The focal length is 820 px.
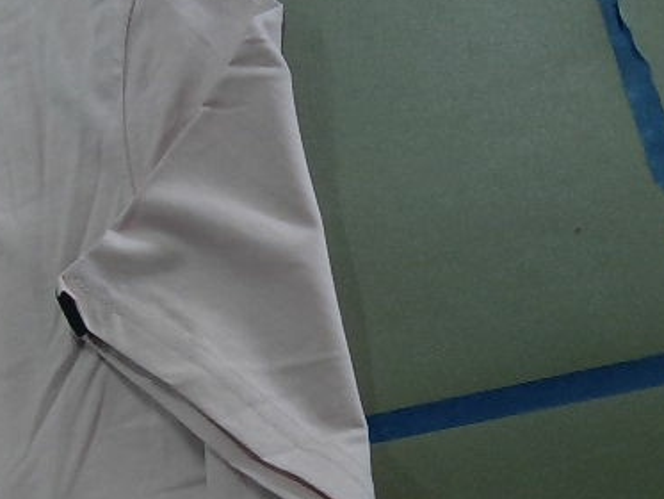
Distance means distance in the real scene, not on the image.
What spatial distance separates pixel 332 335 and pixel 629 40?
0.15 m

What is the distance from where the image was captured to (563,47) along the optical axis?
315mm

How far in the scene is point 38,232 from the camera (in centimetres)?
32.9

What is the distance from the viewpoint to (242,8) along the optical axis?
340 millimetres

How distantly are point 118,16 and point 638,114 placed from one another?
0.21 m

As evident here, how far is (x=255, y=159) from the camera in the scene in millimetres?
318

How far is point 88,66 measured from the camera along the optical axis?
1.131ft

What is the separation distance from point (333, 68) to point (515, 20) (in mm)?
70

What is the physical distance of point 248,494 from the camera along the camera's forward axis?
28.0 centimetres

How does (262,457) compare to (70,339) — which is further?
(70,339)

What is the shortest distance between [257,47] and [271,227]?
75 mm

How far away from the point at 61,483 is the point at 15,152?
139 millimetres

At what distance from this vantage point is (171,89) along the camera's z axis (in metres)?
0.34

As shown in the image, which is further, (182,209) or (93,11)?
(93,11)

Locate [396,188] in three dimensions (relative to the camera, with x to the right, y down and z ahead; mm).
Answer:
(24, -23, 311)

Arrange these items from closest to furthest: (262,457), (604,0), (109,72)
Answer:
(262,457) < (604,0) < (109,72)

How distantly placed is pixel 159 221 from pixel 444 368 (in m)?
0.12

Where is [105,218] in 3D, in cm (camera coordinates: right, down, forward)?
(-9.1, -1.3, 32.6)

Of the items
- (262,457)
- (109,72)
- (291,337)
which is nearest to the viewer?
(262,457)

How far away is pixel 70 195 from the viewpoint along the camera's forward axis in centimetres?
33.1

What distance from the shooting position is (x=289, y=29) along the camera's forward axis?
33.7 cm

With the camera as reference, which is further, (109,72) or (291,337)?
(109,72)

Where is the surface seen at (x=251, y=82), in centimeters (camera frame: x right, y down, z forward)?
(-3.2, -6.5, 32.7)
